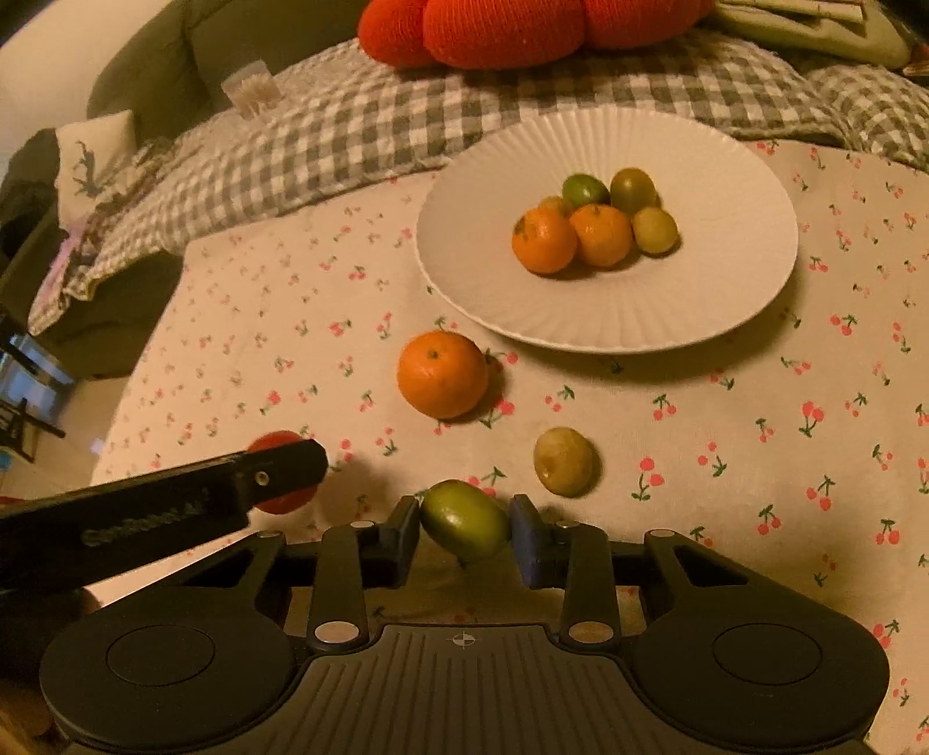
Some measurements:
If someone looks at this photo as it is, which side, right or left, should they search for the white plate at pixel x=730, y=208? right
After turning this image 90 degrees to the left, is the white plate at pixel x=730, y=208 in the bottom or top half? top
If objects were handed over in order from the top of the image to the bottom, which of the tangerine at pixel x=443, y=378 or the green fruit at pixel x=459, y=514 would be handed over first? the tangerine
